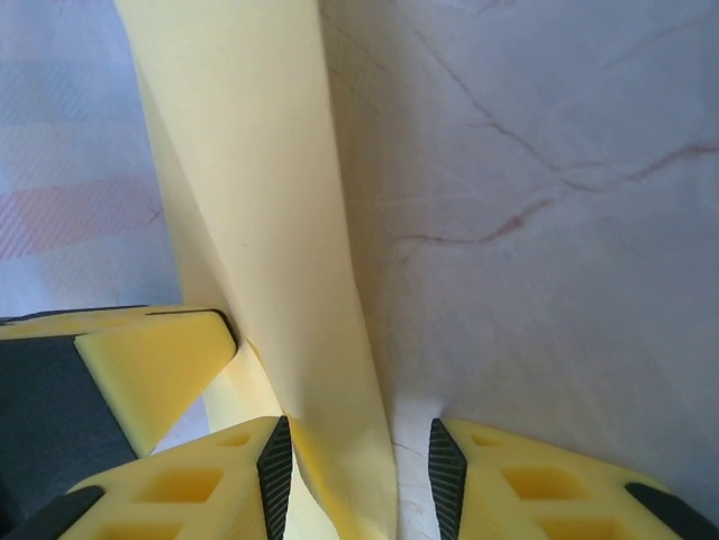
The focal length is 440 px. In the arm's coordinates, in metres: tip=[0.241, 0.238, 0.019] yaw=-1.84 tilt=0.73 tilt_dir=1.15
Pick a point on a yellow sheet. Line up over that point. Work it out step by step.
Yellow sheet: pixel (230, 70)
Going straight down, the gripper lands at: (391, 413)
Offset right in the image ≈ -0.045 m
Offset up in the image ≈ 0.074 m
Image right, in the arm's axes = (cos(yaw), sin(yaw)) = (cos(-1.84), sin(-1.84)) = (-0.266, -0.964)
Image up, in the arm's axes = (-sin(yaw), cos(yaw)) = (0.964, -0.266)
Move = offset right × image right + offset up × image up = -0.045 × (-0.266, -0.964) + 0.074 × (0.964, -0.266) = (0.083, 0.024) m
Goal = tip + move = (0.241, 0.238) + (0.083, 0.024) = (0.324, 0.262) m
Length of the move = √(0.083² + 0.024²) = 0.086 m
Already lined up (within 0.02 m)? 0.086 ≥ 0.02, so no
